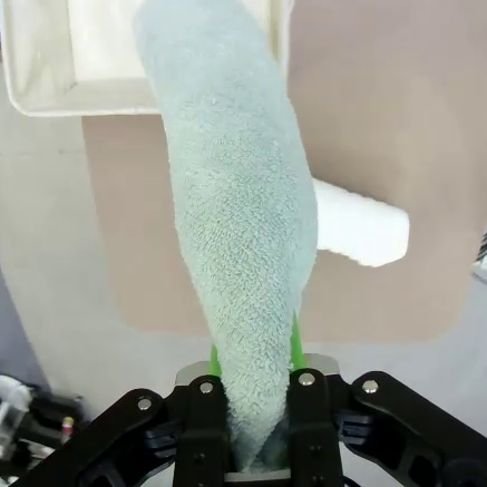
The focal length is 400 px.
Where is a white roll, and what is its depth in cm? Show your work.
Location: (364, 230)
Endpoints: (346, 255), (366, 197)
Apparent span = sqrt((366 - 346)^2 + (255 - 197)^2) = 61 px
Physical span ≈ 7.8 cm
Depth = focal length * physical span / apparent span = 400 * 7.8 / 61 = 51.1 cm
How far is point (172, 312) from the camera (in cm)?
67.5
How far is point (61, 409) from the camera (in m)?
2.343
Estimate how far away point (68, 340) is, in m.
2.086
